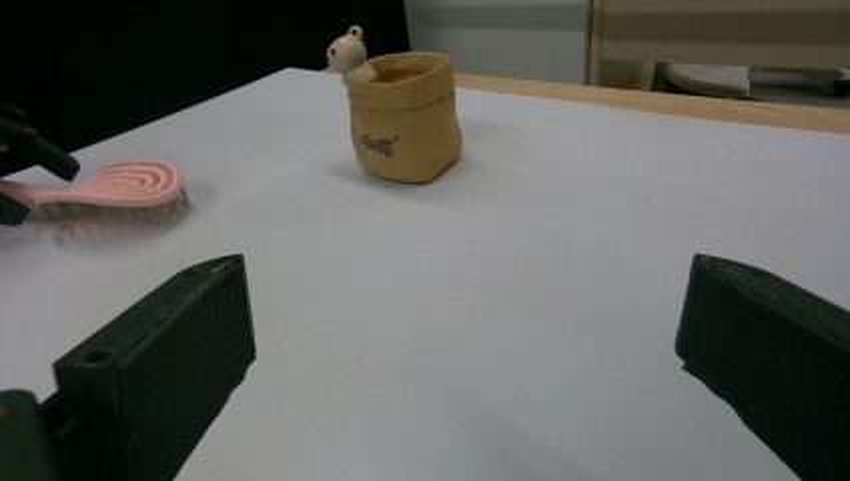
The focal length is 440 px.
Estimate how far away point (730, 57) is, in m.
1.179
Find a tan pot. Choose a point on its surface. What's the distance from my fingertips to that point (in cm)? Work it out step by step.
Where the fingertips would meet: pixel (458, 265), depth: about 11.2 cm
Tan pot: pixel (405, 129), depth: about 29.7 cm
Forward = object depth - fingertip depth = 29.7 - 11.2 = 18.5 cm
Right of the fingertips: about -2.1 cm
Down from the fingertips: about -8.2 cm
Straight-line distance = sqrt(forward^2 + right^2 + down^2) = sqrt(18.5^2 + (-2.1)^2 + (-8.2)^2) = 20.3 cm
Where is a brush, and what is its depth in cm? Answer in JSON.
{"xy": [131, 195], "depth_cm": 32.8}
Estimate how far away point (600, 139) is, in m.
0.338
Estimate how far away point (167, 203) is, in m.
0.368
